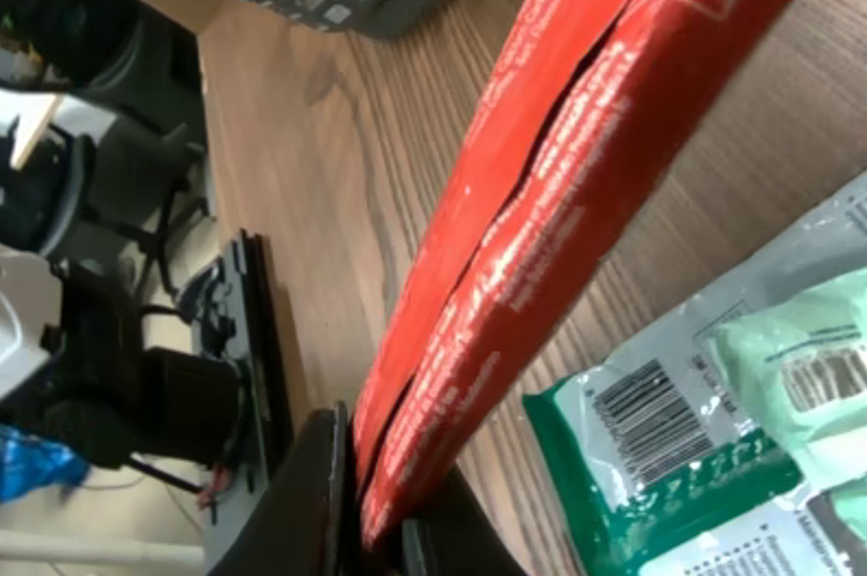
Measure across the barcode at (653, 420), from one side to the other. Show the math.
True size: about 2.9 cm
Edges: (614, 442), (686, 404)
Size in the image = sqrt((686 - 614)^2 + (442 - 404)^2) = 81 px
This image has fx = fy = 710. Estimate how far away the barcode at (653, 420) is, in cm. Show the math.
Distance = focal length * true size / size in the image = 710 * 2.9 / 81 = 25.4 cm
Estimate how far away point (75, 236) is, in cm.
237.6
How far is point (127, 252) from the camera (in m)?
2.627
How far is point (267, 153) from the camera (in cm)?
60.3
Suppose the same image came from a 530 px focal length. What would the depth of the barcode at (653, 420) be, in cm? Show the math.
Distance = focal length * true size / size in the image = 530 * 2.9 / 81 = 19.0 cm
